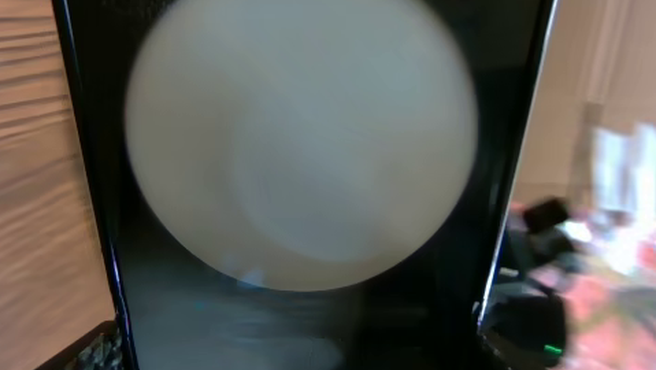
(1) Straight-line distance, the surface at (478, 6) to the surface at (218, 170)?
Solution: 48 mm
(2) How far apart are the surface at (84, 184) and the surface at (480, 58) in real space, point to point?
Solution: 184 mm
(3) How far do you reckon the surface at (188, 200) is from the surface at (352, 314)?
Solution: 38 mm
(4) what depth is the surface at (218, 170) at
Solution: 74 mm
(5) How far back from the lens is the surface at (352, 314)?
Solution: 86 mm
(6) From the camera, how far is the surface at (478, 6)?
Solution: 67 mm
(7) How far from the camera would you say the surface at (84, 184) is?
Solution: 195 mm
